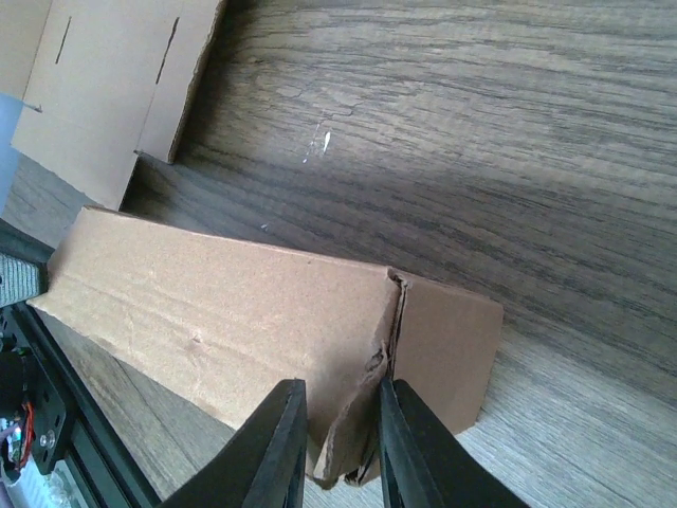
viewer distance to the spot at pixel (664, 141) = 144 mm
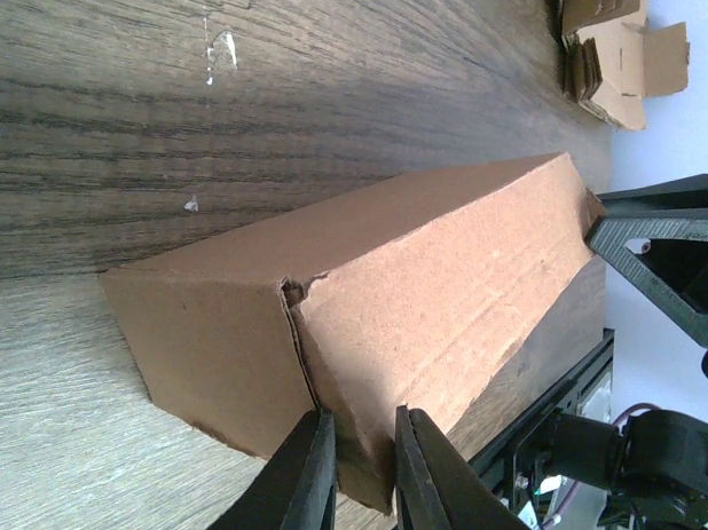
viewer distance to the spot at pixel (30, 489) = 133 mm
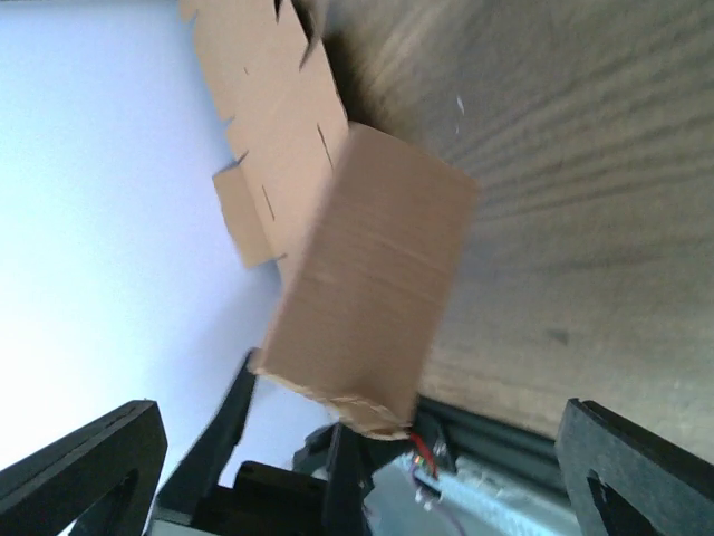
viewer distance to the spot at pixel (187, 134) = 768 mm
